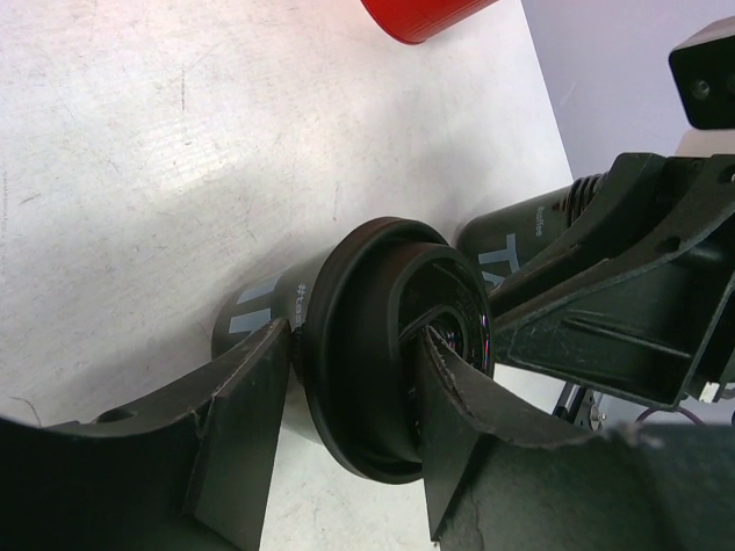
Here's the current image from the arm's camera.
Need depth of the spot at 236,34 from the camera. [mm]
I'd say 228mm.
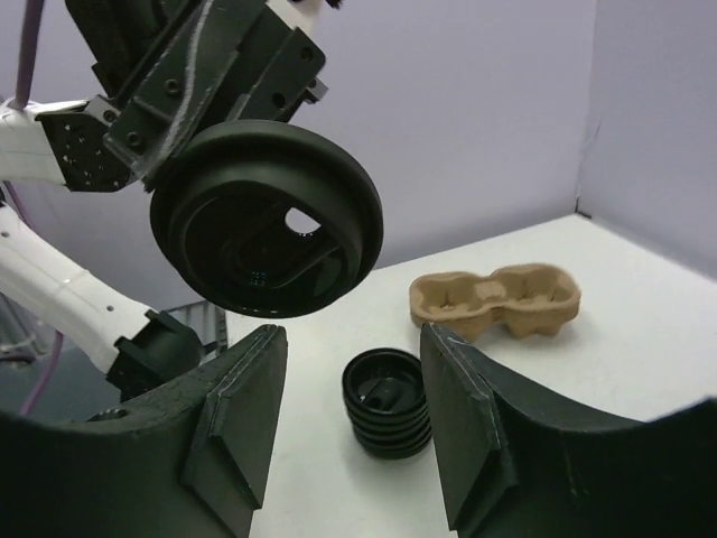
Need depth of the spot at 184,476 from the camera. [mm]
I'd say 65mm.
